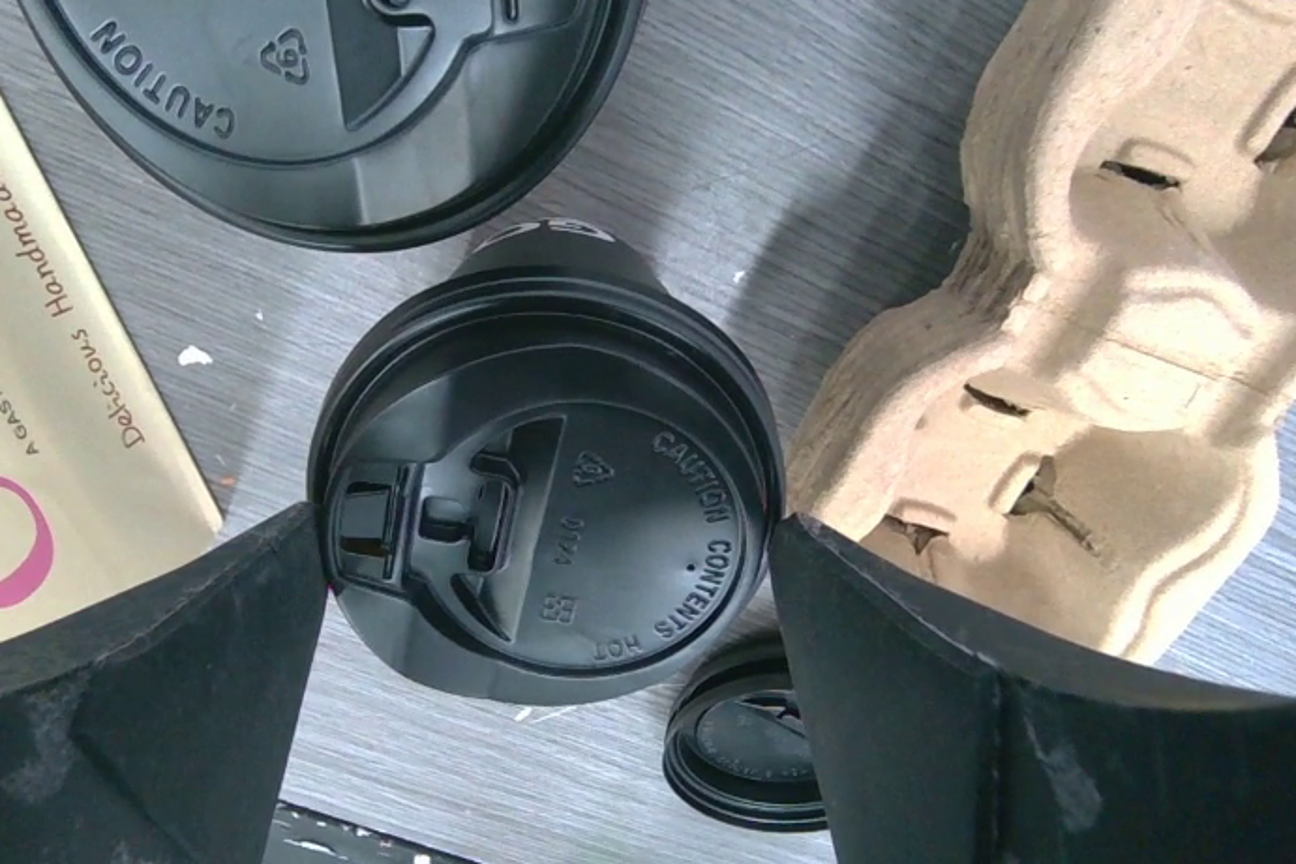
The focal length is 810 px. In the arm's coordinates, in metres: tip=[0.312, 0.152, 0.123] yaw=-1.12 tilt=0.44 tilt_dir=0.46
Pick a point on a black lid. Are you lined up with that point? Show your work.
Black lid: pixel (548, 471)
Going straight down, the gripper lands at: (547, 522)
Gap right in the image ~ 0.000 m
Gap up in the image ~ 0.017 m
Image right, in the arm's axes = (cos(yaw), sin(yaw)) = (cos(-1.12), sin(-1.12)) = (0.436, -0.900)
Image up, in the arm's axes = (-sin(yaw), cos(yaw)) = (0.900, 0.436)
Move = gap right * image right + gap up * image up = 0.000 * (0.436, -0.900) + 0.017 * (0.900, 0.436) = (0.015, 0.007) m
Goal = tip + move = (0.312, 0.152) + (0.015, 0.007) = (0.327, 0.159) m
Length of the move = sqrt(0.015**2 + 0.007**2) = 0.017 m
Lined up (within 0.02 m)? 0.017 < 0.02, so yes
